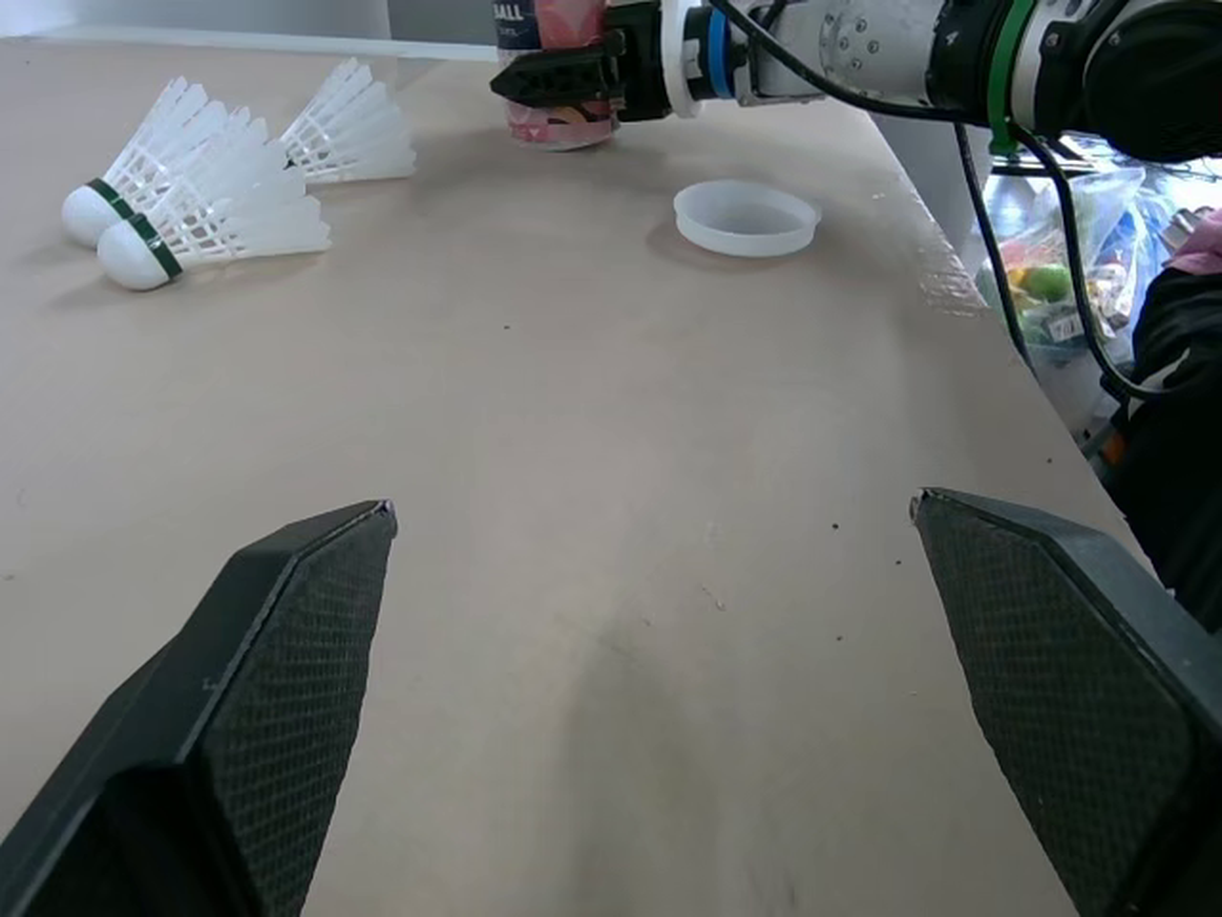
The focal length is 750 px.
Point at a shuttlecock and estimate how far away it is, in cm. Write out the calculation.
Position in the image: (180, 123)
Endpoints: (76, 239), (205, 96)
Apparent span = √((205 - 76)² + (239 - 96)²) = 193 px
Physical span ≈ 8.0 cm
Distance from the camera = focal length × physical span / apparent span = 750 × 8.0 / 193 = 31.1 cm
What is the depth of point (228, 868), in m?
0.060
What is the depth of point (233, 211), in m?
0.294
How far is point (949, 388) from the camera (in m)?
0.252
